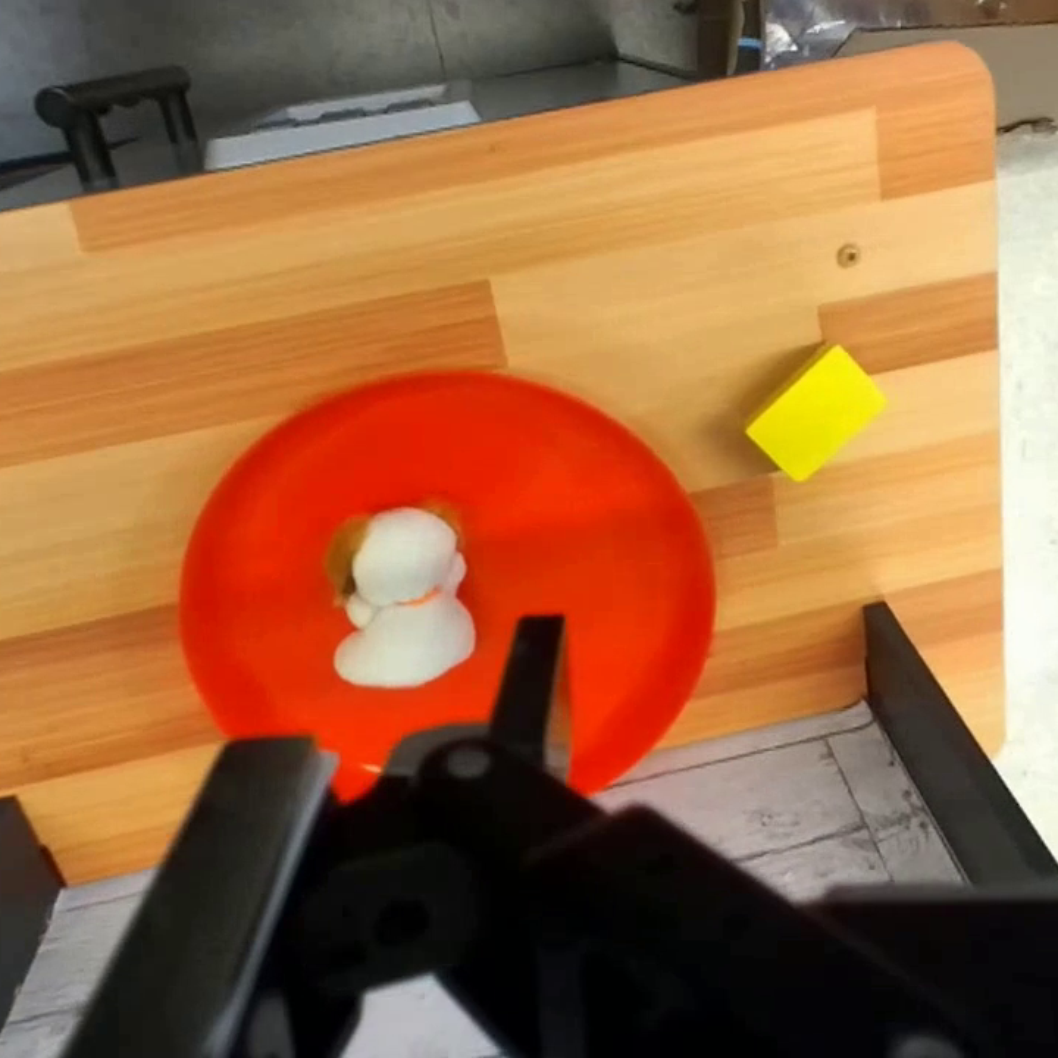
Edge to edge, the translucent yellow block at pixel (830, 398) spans 29 mm.
